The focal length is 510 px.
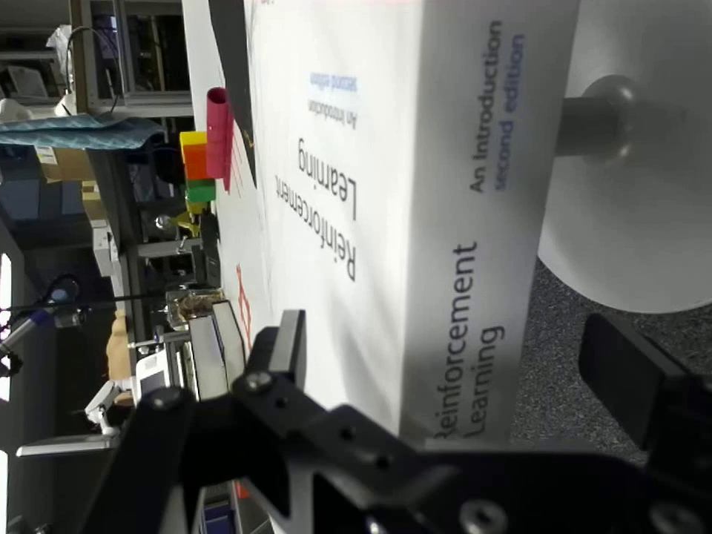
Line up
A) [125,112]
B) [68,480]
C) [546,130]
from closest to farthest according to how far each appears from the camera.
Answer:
[546,130], [125,112], [68,480]

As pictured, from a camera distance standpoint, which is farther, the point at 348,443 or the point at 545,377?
the point at 545,377

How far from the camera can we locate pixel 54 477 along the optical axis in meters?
4.471

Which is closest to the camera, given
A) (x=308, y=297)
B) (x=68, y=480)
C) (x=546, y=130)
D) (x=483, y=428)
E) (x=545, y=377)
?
(x=546, y=130)

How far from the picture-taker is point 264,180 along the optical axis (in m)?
0.254

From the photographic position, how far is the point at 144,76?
307.8 centimetres

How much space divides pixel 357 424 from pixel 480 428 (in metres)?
0.059

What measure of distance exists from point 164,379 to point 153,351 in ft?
0.944

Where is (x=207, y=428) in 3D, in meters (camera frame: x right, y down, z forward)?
(-0.031, 0.034, 0.106)

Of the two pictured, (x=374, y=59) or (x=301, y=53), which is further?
(x=301, y=53)

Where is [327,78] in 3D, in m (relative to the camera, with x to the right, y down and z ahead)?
(-0.008, -0.054, 0.146)

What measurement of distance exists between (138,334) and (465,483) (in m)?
3.022

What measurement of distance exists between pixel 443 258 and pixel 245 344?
0.725m

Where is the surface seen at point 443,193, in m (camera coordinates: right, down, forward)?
(0.019, -0.016, 0.110)

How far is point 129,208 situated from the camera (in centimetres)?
315.1

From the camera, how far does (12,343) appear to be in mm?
3159

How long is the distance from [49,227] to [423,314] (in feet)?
18.737

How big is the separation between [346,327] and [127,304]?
9.898 feet

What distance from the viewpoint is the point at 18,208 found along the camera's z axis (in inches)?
187.35

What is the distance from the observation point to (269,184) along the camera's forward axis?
9.57 inches

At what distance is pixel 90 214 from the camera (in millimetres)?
3179

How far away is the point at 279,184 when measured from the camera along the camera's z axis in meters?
0.222

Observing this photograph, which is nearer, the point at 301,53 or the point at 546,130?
the point at 546,130
